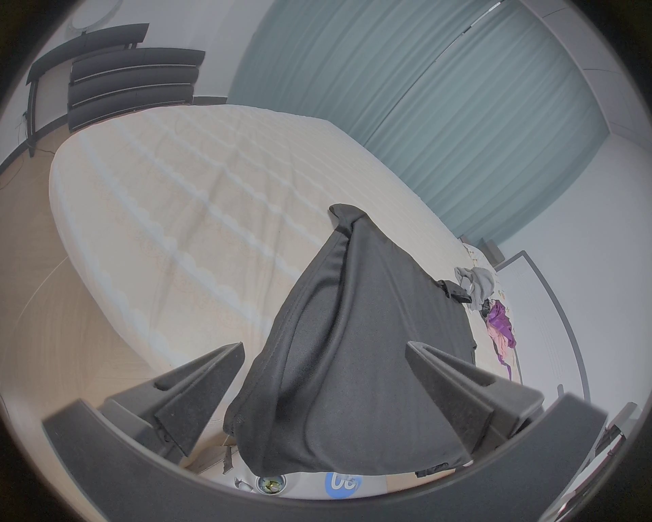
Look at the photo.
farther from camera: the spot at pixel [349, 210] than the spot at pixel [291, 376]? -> Yes
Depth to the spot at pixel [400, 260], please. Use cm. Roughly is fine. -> 38 cm
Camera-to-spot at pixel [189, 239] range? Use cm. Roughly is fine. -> 16 cm
